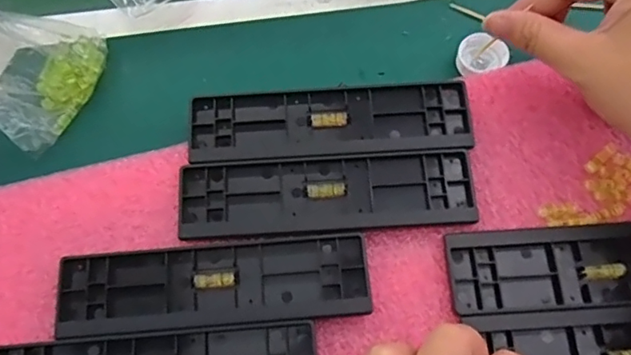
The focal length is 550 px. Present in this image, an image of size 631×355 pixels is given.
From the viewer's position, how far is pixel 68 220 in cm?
30.5

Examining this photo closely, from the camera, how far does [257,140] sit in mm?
314

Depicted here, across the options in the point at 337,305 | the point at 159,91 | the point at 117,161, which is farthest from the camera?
the point at 159,91

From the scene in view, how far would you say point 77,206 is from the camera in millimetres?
308

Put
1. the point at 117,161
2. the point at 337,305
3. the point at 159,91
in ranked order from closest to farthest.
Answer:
the point at 337,305 → the point at 117,161 → the point at 159,91

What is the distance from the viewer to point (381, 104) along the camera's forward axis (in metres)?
0.320

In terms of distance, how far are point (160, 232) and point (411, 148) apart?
146 millimetres

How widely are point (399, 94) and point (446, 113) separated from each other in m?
0.029

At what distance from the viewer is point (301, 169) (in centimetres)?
30.9

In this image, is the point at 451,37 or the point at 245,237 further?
the point at 451,37

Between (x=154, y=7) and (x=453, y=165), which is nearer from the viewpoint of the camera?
(x=453, y=165)

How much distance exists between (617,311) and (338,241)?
0.145m

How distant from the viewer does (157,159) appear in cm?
31.6

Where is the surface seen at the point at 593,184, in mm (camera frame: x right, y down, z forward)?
(152, 4, 304)

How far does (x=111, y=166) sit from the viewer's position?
31.3 centimetres

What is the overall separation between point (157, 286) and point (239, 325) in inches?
1.85

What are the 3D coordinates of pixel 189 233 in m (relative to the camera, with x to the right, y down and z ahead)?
(-0.067, 0.030, 0.293)

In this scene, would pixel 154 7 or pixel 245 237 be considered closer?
pixel 245 237

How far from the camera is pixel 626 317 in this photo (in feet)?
0.912

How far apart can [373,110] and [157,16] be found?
6.50 inches

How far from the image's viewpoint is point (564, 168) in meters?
0.312

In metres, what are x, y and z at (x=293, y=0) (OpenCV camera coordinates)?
(-0.015, -0.122, 0.380)

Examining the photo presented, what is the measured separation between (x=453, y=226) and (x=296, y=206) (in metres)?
0.086
